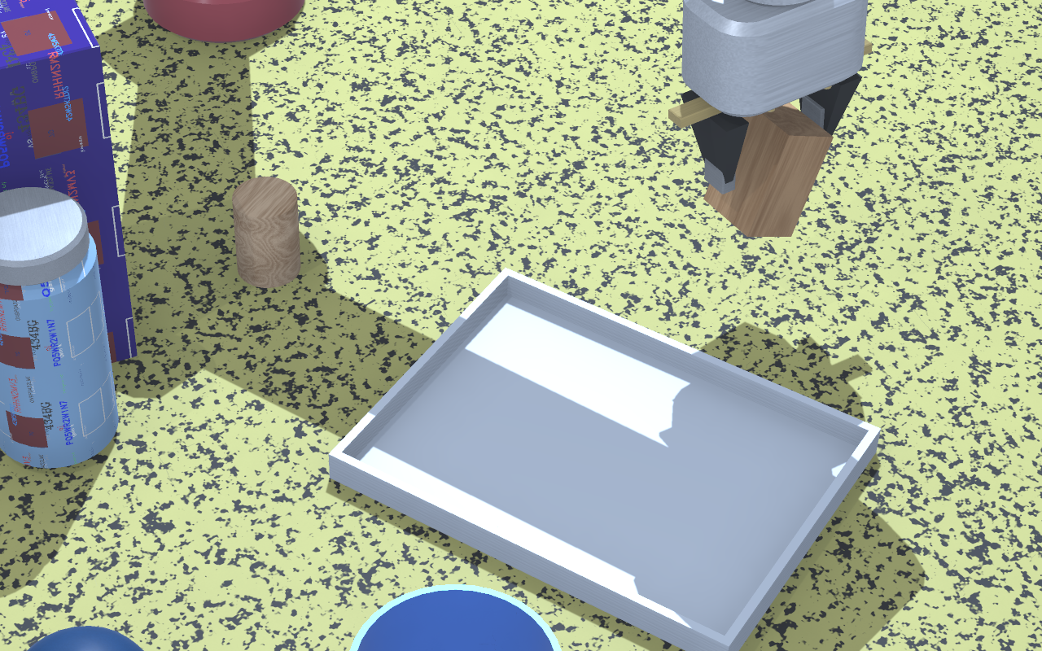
### Give an estimate of the overall length of the cylinder near (266,232). Use centimetres.
5.9 cm.

### How wide is the cylinder near (266,232), for grasping purposes? Use centimetres.
3.3 cm.

### Measure how far the tray near (609,462) and the cylinder near (266,232) are from each other. Use centimetres.
22.0 cm.

